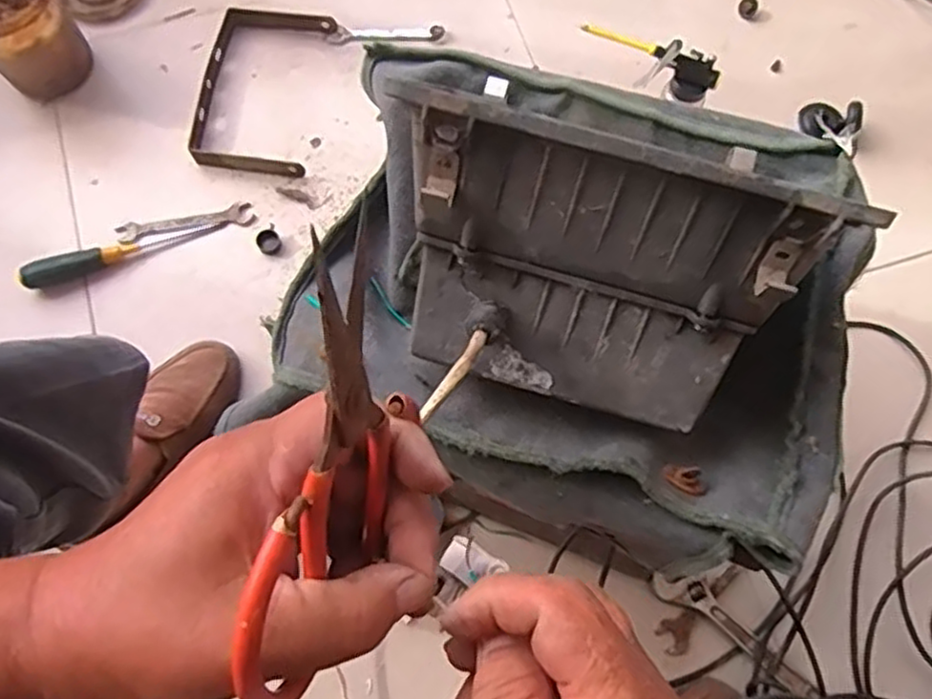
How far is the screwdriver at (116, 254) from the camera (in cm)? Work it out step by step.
Opposite edges: (19, 281), (224, 224)
Actual span across the view ≈ 25.6 cm
Apparent span = √((224 − 19)² + (281 − 224)²) = 213 px
Focal length ≈ 710 px
Depth = focal length × actual span ÷ apparent span = 710 × 25.6 ÷ 213 = 85.3 cm
